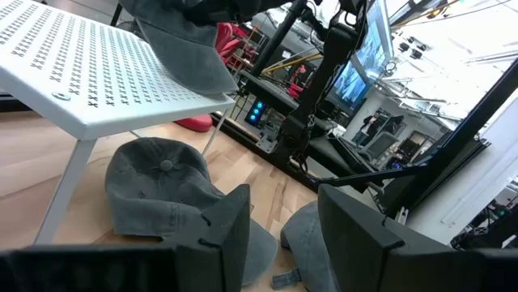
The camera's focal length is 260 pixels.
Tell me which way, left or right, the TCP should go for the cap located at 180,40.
left
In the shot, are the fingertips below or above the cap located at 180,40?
below
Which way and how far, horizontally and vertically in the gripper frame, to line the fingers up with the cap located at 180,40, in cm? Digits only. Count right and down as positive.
(-12.0, -7.2)
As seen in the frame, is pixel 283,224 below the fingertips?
yes
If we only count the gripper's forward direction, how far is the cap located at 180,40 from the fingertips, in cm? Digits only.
28.4
